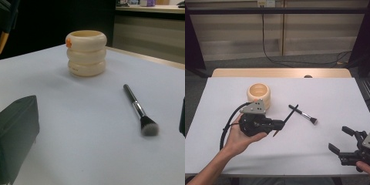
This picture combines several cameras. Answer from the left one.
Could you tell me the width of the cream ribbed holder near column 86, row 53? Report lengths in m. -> It measures about 0.098 m.
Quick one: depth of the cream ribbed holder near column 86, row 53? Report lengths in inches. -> The cream ribbed holder near column 86, row 53 sits about 15.6 in away.
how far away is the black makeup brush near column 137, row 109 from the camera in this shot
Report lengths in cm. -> Close to 28.8 cm.
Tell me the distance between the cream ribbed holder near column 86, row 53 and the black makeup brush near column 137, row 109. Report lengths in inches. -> Roughly 7.4 in in a straight line.
